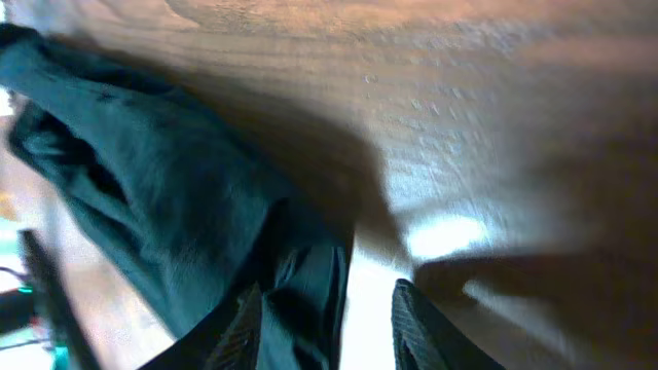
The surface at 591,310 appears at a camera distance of 70 millimetres.
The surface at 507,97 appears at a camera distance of 75 millimetres.
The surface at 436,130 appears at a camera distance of 87 millimetres.
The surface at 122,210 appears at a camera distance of 210 millimetres.
